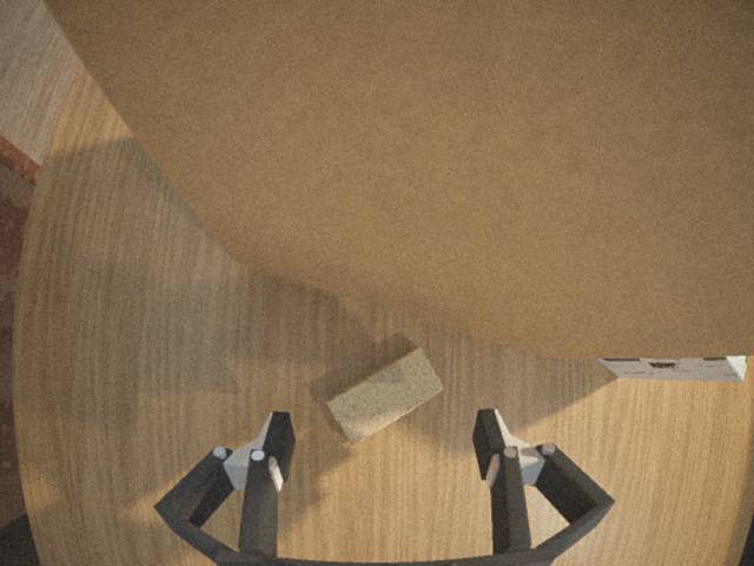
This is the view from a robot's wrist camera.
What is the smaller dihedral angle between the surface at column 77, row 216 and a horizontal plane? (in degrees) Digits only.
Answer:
0
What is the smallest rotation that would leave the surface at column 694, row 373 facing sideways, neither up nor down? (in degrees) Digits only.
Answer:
0
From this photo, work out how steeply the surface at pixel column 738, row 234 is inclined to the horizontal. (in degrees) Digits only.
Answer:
90
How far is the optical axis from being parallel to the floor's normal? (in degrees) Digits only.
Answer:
14
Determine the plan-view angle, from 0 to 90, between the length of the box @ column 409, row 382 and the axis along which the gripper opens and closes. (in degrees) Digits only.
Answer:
29
